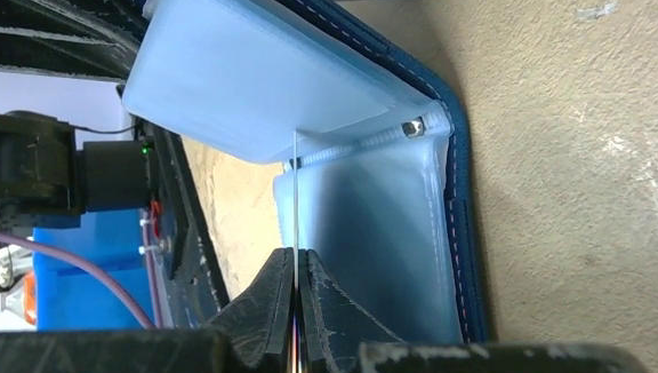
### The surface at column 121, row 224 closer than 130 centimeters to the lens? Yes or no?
Yes.

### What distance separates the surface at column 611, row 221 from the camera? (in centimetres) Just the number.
8.8

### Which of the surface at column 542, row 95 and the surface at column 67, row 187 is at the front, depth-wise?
surface at column 542, row 95

